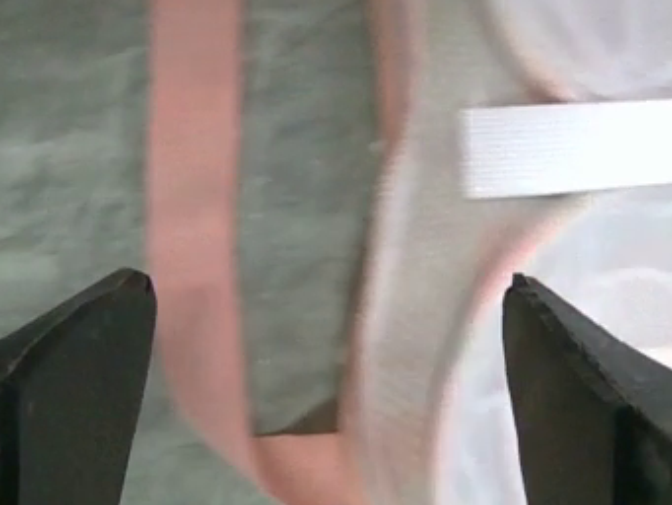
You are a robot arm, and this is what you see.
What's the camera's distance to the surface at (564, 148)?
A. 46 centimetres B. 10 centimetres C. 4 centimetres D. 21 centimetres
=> D
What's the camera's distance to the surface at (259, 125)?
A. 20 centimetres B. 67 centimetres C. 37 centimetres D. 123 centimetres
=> A
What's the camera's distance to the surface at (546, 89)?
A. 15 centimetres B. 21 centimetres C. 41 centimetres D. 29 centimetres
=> B
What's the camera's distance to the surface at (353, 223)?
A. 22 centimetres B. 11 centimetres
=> A
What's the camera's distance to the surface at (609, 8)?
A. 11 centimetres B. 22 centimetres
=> B
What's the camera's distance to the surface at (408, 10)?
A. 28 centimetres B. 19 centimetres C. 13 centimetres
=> B
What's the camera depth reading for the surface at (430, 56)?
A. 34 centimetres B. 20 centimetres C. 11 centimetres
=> B
